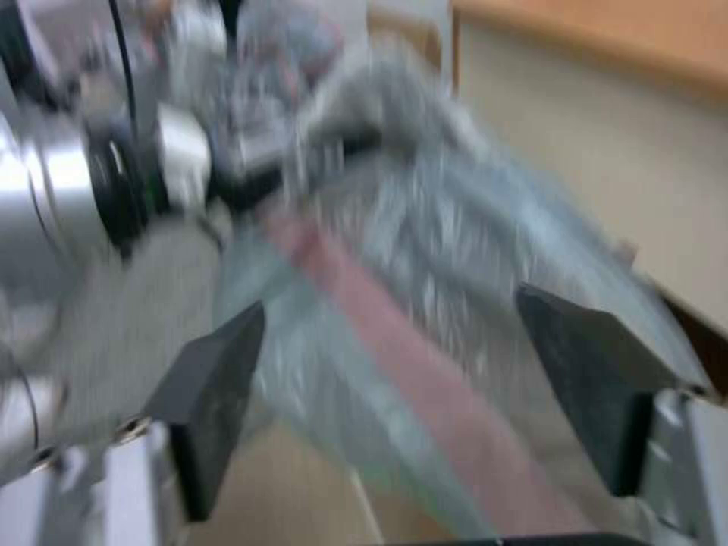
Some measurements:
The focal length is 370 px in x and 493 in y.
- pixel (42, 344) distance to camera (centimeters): 95
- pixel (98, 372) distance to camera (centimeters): 84
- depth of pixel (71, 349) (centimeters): 91
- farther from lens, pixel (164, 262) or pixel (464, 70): pixel (164, 262)
